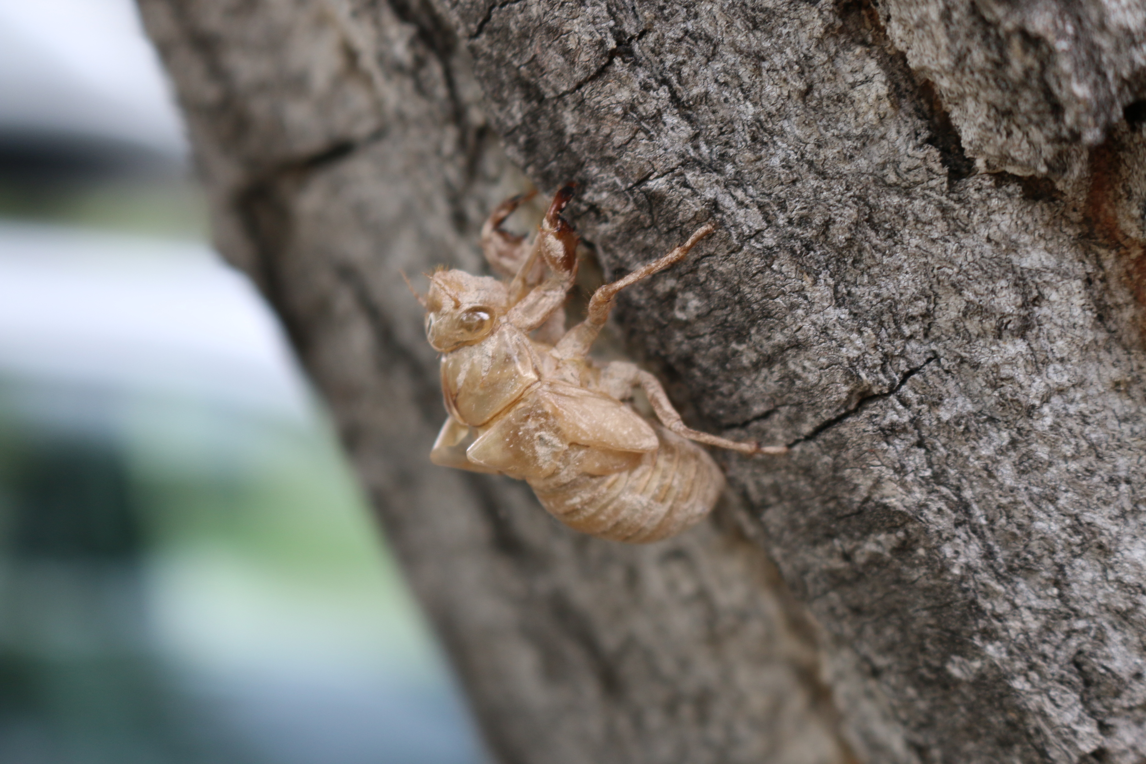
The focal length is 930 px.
The distance between the lens and the cicada nymph shell is 2.7 inches.
